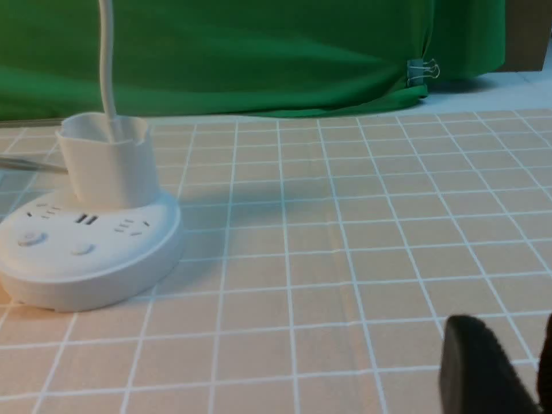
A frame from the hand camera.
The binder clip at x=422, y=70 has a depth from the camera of 0.643 m.
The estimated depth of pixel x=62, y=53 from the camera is 0.613 m.
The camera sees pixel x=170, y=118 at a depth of 0.645 m.
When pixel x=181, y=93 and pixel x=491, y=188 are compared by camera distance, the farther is pixel x=181, y=93.
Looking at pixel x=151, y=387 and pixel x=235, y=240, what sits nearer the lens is pixel x=151, y=387.
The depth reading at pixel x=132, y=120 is 0.418 m.
